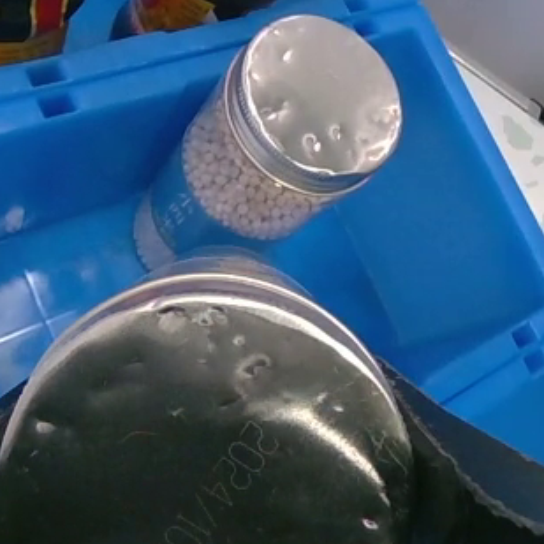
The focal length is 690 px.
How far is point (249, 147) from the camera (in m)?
0.21
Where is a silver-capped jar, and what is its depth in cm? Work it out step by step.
Position in the image: (301, 122)
Endpoints: (206, 103), (315, 212)
Span in the image = sqrt((315 - 206)^2 + (212 - 103)^2) = 154 px
Real span ≈ 5.1 cm
Depth = focal length * real span / span in the image = 690 * 5.1 / 154 = 22.9 cm
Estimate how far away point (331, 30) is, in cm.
22.2
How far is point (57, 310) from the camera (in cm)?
31.2
